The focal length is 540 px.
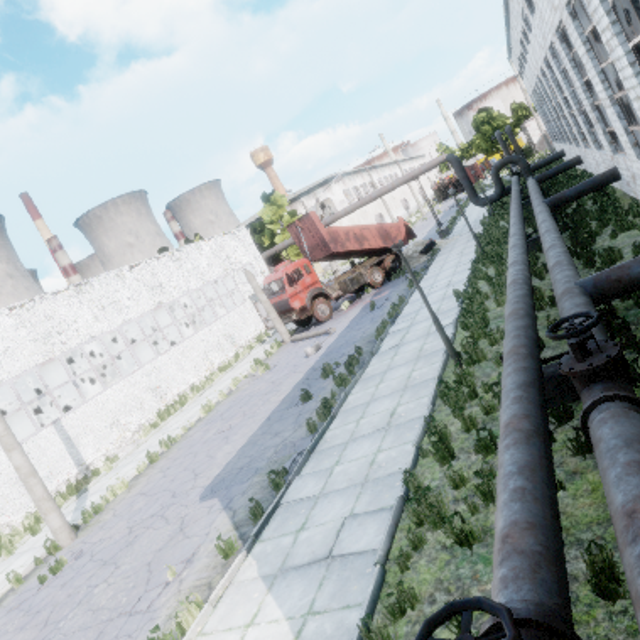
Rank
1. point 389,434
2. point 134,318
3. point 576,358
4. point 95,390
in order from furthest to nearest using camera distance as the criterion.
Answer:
point 95,390 → point 134,318 → point 389,434 → point 576,358

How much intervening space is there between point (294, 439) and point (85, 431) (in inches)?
543

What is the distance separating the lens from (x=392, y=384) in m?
14.5

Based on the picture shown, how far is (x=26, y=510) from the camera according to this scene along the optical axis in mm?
20737

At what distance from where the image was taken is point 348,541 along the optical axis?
848 cm

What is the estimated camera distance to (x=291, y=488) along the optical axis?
11.4 meters

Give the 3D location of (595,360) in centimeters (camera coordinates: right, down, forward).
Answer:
(324, 45, 642)

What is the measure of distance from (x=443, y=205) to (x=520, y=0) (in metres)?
53.6

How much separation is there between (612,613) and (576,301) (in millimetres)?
5353

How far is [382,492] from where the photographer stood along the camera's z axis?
9.44 meters

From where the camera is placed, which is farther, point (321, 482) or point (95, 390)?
point (95, 390)

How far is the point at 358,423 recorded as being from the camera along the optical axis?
13065 millimetres

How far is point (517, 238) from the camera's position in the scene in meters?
17.3

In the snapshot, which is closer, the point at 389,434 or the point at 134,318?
the point at 389,434

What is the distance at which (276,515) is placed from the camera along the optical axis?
10.7 metres

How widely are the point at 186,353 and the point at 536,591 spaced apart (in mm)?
28789

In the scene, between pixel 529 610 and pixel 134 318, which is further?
pixel 134 318

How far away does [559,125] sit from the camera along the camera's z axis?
36364mm

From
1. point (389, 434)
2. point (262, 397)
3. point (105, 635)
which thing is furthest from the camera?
point (262, 397)

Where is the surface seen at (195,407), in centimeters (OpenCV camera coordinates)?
(-594, 407, 2597)

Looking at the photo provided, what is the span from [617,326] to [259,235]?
39.7 meters

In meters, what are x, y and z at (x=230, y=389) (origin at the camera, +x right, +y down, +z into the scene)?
(-4.21, 3.15, 25.60)

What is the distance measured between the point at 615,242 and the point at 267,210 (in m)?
34.4
